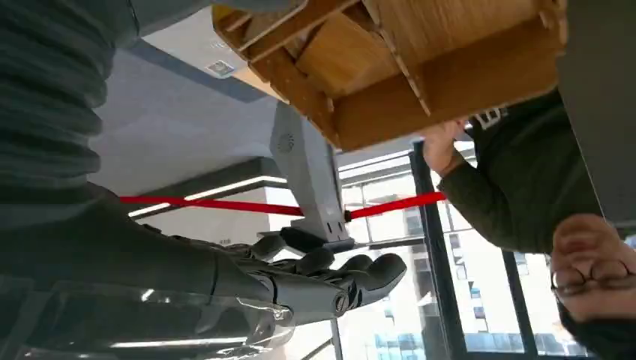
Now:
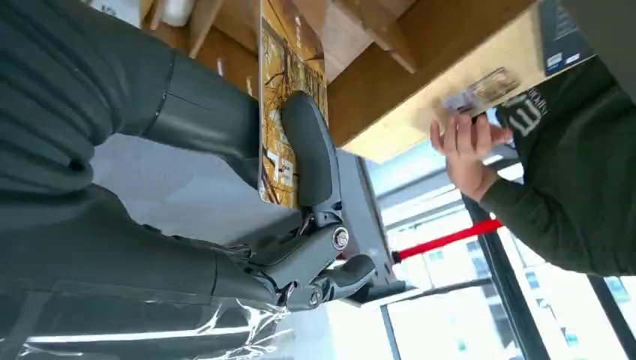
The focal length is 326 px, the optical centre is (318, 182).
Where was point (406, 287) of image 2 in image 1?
[354, 246]
